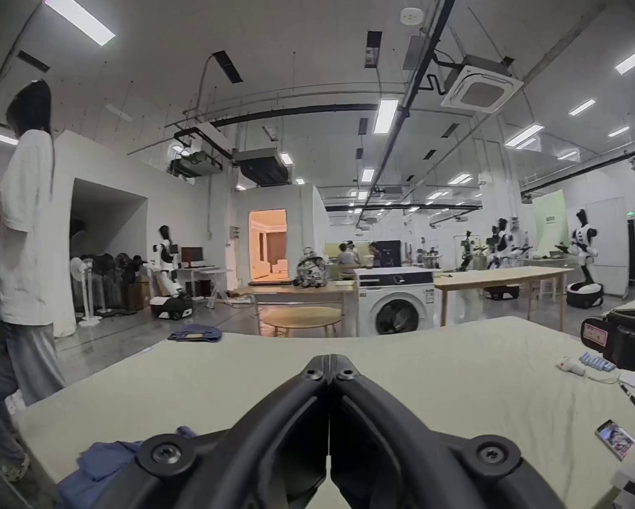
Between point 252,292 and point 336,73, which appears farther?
point 336,73

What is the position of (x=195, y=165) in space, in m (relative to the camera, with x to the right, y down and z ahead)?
(-3.216, -2.318, 5.372)

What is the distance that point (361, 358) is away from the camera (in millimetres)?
914

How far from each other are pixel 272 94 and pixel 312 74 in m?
1.258

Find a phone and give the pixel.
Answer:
(614,439)

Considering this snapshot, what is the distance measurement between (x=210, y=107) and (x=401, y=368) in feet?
24.292

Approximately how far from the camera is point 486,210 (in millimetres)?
5950

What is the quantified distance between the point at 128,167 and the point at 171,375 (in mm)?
4984

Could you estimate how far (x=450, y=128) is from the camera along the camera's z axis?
21.807 feet

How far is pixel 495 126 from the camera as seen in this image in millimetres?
5345

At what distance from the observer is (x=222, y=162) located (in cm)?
631.5

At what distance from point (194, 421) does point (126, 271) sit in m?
4.784

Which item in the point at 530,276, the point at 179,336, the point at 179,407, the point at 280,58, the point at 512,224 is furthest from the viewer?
the point at 512,224

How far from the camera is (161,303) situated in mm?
3280

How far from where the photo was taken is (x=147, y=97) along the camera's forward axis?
4388 millimetres

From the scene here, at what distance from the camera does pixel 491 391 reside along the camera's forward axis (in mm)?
511

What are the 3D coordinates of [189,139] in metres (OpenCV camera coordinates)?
(-3.295, -2.904, 4.984)

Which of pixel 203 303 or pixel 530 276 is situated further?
pixel 203 303
